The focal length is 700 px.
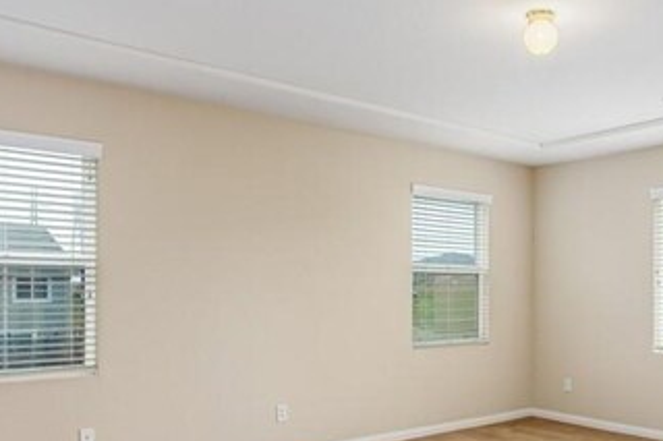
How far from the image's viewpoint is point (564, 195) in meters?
6.38

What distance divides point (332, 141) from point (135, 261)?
1.74 m

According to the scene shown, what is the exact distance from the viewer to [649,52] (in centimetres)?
361

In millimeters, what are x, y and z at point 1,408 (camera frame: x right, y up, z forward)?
(-1782, -1058, 4144)

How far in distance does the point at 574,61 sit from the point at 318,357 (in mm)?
2800

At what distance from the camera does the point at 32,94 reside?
4416mm

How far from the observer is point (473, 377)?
6131 millimetres

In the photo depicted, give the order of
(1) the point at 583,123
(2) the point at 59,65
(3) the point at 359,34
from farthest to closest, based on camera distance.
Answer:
(1) the point at 583,123
(2) the point at 59,65
(3) the point at 359,34

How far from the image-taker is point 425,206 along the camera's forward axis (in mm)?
6034

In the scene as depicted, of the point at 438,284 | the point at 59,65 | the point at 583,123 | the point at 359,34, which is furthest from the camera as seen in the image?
the point at 438,284

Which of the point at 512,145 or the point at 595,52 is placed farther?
the point at 512,145

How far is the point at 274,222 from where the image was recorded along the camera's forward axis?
518 centimetres

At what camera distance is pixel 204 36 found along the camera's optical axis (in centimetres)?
380

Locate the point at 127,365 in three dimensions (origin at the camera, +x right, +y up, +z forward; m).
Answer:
(-1.22, -0.91, 4.52)

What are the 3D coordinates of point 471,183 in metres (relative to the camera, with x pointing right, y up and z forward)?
(1.28, 0.34, 6.27)

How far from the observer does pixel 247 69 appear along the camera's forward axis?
429 centimetres

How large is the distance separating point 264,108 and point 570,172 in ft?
9.76

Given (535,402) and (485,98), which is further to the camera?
(535,402)

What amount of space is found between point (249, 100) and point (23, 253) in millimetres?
1637

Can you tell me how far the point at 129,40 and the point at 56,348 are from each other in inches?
71.9

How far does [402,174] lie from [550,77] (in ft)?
6.26

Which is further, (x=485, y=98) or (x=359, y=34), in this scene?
(x=485, y=98)

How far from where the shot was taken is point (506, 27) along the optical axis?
11.3 ft
